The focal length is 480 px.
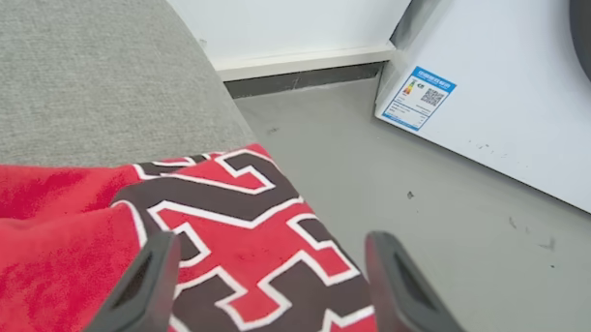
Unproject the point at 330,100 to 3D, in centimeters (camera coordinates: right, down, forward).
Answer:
(6.4, -12.3, 91.6)

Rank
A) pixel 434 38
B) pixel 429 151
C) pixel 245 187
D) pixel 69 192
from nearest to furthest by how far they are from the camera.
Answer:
pixel 69 192
pixel 245 187
pixel 434 38
pixel 429 151

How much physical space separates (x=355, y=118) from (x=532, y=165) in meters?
0.335

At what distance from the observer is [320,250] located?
6.90 inches

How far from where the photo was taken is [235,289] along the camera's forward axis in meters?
0.151

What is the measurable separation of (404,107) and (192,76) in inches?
25.22

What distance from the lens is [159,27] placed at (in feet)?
0.952

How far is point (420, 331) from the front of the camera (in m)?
0.079

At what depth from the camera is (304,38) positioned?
0.749 metres

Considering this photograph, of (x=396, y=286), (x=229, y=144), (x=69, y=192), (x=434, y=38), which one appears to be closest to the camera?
(x=396, y=286)

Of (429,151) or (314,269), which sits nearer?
(314,269)

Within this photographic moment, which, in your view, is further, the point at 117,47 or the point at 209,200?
the point at 117,47

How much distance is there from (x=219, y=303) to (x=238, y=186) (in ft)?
0.191

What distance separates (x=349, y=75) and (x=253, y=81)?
22.1cm

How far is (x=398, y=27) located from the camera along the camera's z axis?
2.831ft

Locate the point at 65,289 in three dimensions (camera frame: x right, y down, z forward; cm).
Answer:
(-6.6, 3.5, 12.8)

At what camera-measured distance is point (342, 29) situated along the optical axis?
77.9 cm

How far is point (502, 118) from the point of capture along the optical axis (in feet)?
2.751

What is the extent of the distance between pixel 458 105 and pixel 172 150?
0.708 metres

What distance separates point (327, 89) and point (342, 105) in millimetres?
43

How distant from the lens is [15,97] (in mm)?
203

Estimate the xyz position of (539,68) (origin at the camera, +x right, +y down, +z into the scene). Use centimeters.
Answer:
(37.3, -14.9, 76.4)

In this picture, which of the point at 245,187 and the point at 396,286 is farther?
the point at 245,187
